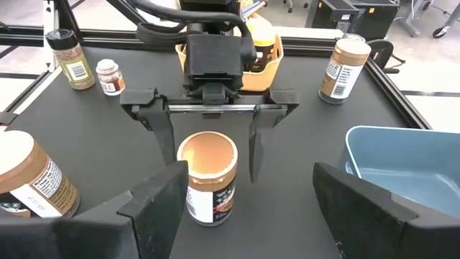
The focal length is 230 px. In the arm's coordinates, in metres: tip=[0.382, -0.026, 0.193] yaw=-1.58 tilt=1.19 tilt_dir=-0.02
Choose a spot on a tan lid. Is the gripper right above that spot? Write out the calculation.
Tan lid: pixel (208, 150)
Where the gripper would land: below the picture
Offset right in the picture: about -0.032 m
Offset up in the picture: about 0.088 m
Picture right, in the arm's axes = (cos(yaw), sin(yaw)) = (cos(-1.58), sin(-1.58)) = (-0.009, -1.000)
Picture up, in the arm's axes = (-sin(yaw), cos(yaw)) = (1.000, -0.009)
Move = offset right * picture right + offset up * picture up = -0.032 * (-0.009, -1.000) + 0.088 * (1.000, -0.009) = (0.088, 0.031) m
New position = tip + move = (0.382, -0.026) + (0.088, 0.031) = (0.470, 0.005) m
Length of the move = sqrt(0.088^2 + 0.031^2) = 0.093 m
Lined up (within 0.02 m)? 0.093 >= 0.02, so no
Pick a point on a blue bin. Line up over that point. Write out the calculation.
Blue bin: pixel (405, 159)
Where the gripper would land: below the picture
Offset right in the picture: about 0.246 m
Offset up in the picture: about 0.152 m
Picture right, in the arm's axes = (cos(yaw), sin(yaw)) = (cos(-1.58), sin(-1.58)) = (-0.009, -1.000)
Picture up, in the arm's axes = (-sin(yaw), cos(yaw)) = (1.000, -0.009)
Move = offset right * picture right + offset up * picture up = 0.246 * (-0.009, -1.000) + 0.152 * (1.000, -0.009) = (0.150, -0.247) m
New position = tip + move = (0.382, -0.026) + (0.150, -0.247) = (0.532, -0.273) m
Length of the move = sqrt(0.150^2 + (-0.247)^2) = 0.289 m
Already lined up (within 0.02 m)? 0.289 >= 0.02, so no
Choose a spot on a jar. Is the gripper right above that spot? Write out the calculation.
Jar: pixel (61, 39)
Where the gripper would land: below the picture
Offset right in the picture: about -0.299 m
Offset up in the picture: about 0.323 m
Picture right, in the arm's axes = (cos(yaw), sin(yaw)) = (cos(-1.58), sin(-1.58)) = (-0.009, -1.000)
Picture up, in the arm's axes = (-sin(yaw), cos(yaw)) = (1.000, -0.009)
Move = offset right * picture right + offset up * picture up = -0.299 * (-0.009, -1.000) + 0.323 * (1.000, -0.009) = (0.326, 0.296) m
New position = tip + move = (0.382, -0.026) + (0.326, 0.296) = (0.708, 0.270) m
Length of the move = sqrt(0.326^2 + 0.296^2) = 0.440 m
Lined up (within 0.02 m)? 0.440 >= 0.02, so no
